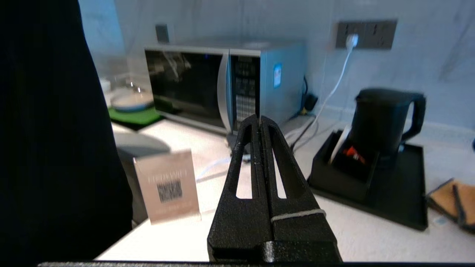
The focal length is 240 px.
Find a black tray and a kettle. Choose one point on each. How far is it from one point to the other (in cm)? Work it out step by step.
Black tray: at (393, 200), depth ≈ 52.1 cm
Kettle: at (376, 134), depth ≈ 60.4 cm
Gap in the image plane ≈ 14.5 cm
Depth gap = 60.4 − 52.1 = 8.3 cm
Total distance = √(gap in the image plane² + depth gap²) = √(14.5² + 8.3²) = 16.7 cm
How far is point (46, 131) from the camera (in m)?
0.401
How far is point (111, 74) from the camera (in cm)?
151.4
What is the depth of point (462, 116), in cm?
73.2
